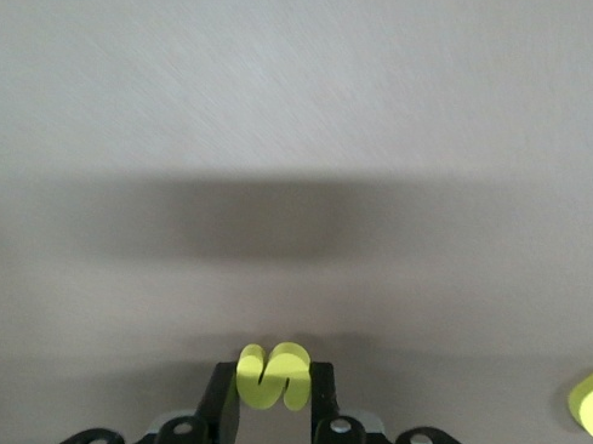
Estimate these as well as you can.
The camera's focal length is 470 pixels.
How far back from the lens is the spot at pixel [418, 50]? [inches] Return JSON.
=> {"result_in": 6.2}
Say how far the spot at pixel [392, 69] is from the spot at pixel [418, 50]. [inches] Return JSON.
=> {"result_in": 0.4}
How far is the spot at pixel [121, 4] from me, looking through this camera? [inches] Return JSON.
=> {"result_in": 5.9}
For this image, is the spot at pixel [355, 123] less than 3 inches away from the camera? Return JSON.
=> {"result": false}
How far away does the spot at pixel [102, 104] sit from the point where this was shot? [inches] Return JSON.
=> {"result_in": 6.1}
